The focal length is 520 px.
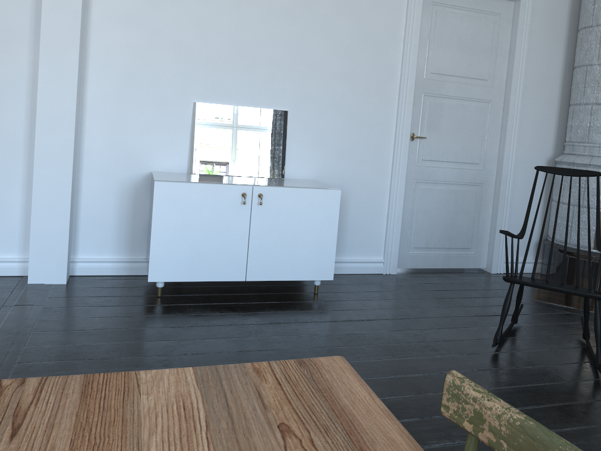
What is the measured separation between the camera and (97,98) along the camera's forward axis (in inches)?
135

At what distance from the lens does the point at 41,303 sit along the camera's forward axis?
121 inches

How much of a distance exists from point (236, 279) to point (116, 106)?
4.65 feet

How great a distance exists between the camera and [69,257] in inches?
137

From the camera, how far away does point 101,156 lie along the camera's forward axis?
3.51 metres

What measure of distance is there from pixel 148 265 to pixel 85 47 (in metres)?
1.49

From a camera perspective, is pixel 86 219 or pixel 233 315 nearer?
pixel 233 315

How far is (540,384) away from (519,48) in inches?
114

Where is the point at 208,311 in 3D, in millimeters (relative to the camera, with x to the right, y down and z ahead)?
(-543, 500, 3169)

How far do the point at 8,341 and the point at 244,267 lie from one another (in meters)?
1.35

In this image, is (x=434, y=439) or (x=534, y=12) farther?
(x=534, y=12)

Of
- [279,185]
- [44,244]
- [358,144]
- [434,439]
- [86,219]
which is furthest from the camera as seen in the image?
[279,185]

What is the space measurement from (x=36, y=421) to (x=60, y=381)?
105 mm

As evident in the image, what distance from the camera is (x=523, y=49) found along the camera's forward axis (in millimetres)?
4306

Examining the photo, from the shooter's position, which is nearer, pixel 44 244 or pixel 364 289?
pixel 44 244

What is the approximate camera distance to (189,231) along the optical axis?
323cm

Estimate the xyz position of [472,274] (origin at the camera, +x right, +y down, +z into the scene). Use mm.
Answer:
(1470, 412, 4548)

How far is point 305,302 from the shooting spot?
3.47 m

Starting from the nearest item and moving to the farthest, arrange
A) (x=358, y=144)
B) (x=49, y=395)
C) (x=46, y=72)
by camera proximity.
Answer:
(x=49, y=395) → (x=46, y=72) → (x=358, y=144)

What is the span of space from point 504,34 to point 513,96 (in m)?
0.54

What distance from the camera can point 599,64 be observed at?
4.05 meters

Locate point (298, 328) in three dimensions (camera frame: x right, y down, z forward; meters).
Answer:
(-0.01, 0.57, 3.04)

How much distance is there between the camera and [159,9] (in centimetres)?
342
